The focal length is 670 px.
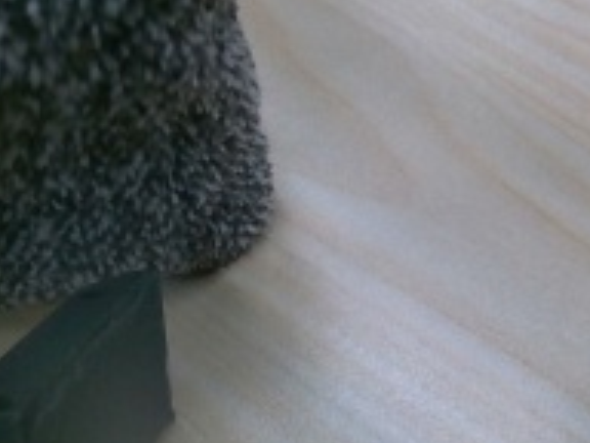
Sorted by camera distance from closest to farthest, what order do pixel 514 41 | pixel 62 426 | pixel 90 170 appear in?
1. pixel 62 426
2. pixel 90 170
3. pixel 514 41

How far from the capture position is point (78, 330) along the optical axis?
2.88 inches

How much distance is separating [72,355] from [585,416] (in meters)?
0.073

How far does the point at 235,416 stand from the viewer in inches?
3.98

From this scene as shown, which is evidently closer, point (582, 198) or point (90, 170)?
point (90, 170)

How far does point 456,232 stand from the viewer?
0.114m

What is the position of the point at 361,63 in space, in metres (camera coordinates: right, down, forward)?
(0.014, -0.032, 0.138)

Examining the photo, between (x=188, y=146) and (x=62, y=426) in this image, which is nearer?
(x=62, y=426)

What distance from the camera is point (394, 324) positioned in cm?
10.6

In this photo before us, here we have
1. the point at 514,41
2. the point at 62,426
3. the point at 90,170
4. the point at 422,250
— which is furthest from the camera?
the point at 514,41

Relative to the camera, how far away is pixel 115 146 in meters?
0.087

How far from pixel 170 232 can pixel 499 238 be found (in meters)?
0.055

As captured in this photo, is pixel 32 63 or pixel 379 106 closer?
pixel 32 63

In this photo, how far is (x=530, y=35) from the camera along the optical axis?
0.138m

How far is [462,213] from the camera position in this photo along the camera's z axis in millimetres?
116

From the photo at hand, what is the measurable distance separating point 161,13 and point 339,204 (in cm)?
5.5

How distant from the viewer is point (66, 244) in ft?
0.316

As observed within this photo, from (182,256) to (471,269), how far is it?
0.047m

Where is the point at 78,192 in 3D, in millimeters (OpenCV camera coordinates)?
(-28, -4, 92)

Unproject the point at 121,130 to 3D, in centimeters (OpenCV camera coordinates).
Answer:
(-2.1, -1.1, 8.4)

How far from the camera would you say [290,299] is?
0.363ft

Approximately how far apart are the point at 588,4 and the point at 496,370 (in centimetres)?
8.7
